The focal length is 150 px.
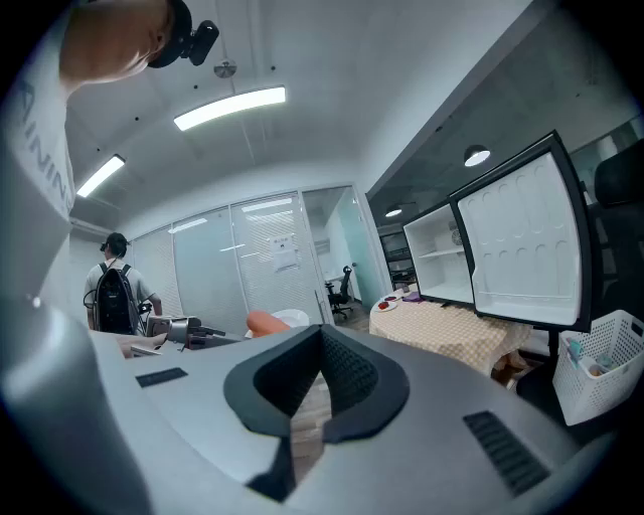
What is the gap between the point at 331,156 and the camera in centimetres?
231.7

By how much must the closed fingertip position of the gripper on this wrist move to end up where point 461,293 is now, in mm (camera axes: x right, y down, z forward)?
(655, 130, 448)

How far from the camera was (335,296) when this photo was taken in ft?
9.866

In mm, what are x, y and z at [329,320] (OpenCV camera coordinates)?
(94, 928, 2026)

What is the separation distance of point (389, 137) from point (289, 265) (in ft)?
6.867

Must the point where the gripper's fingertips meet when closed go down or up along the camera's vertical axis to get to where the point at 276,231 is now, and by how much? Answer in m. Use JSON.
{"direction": "up", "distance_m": 0.370}

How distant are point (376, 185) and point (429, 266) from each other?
1797 millimetres

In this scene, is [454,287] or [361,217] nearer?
[454,287]

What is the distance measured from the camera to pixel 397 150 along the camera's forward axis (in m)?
1.445

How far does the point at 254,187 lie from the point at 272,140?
38.14 inches

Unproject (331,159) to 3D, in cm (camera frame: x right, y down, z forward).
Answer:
(14.6, -159.6, 231.3)

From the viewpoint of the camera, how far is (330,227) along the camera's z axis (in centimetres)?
330.4

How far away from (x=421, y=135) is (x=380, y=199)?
280.8 cm

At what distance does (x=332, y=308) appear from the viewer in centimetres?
303.1

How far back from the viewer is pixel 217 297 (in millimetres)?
1817

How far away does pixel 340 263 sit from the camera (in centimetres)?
371.6

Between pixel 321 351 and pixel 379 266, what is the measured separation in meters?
2.314

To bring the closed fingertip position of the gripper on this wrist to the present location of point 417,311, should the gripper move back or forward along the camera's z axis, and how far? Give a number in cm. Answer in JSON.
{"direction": "forward", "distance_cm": 57.0}

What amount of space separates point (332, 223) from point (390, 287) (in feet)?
5.907

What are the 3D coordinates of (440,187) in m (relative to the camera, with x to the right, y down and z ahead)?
(3.179, -1.808, 3.325)

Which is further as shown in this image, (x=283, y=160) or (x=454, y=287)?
(x=283, y=160)

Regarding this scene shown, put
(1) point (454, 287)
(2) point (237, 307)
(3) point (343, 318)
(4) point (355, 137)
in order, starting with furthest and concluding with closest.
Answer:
(3) point (343, 318) > (4) point (355, 137) > (2) point (237, 307) > (1) point (454, 287)

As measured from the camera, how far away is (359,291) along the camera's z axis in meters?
3.122

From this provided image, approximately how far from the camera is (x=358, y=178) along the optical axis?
7.734 ft

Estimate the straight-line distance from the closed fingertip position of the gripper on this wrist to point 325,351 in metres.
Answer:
0.021

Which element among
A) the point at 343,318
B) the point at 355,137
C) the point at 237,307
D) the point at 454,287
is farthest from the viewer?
the point at 343,318
